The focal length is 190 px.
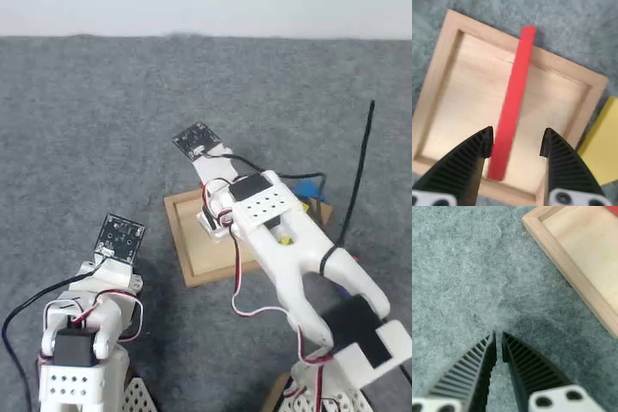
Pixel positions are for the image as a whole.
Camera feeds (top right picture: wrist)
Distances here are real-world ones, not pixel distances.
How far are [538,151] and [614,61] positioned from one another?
0.091 meters

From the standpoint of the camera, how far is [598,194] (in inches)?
3.05

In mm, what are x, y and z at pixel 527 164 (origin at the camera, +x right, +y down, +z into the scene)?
(10, 51, 162)

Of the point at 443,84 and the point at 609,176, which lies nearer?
the point at 443,84

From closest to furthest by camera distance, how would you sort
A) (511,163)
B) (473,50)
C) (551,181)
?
(551,181) → (473,50) → (511,163)

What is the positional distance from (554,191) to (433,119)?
0.110 metres

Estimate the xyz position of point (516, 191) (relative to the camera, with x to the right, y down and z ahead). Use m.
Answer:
(0.001, 0.072, 0.162)

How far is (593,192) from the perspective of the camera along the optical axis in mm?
79

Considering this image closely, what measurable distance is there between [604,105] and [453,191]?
0.129 metres

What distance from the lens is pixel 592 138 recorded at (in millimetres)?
156

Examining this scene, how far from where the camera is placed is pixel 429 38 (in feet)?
0.453

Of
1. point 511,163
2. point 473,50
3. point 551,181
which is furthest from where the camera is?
point 511,163

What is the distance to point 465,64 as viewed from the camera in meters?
0.142

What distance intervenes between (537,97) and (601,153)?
6.7 cm

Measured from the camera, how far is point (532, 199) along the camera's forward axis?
0.164 metres

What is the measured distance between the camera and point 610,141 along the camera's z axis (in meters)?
0.157

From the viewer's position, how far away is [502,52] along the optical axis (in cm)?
14.2

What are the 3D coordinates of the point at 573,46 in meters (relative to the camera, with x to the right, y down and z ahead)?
(0.043, -0.042, 0.149)

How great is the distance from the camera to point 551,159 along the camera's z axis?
9.9 centimetres

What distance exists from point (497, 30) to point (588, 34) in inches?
2.69

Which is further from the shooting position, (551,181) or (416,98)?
(416,98)
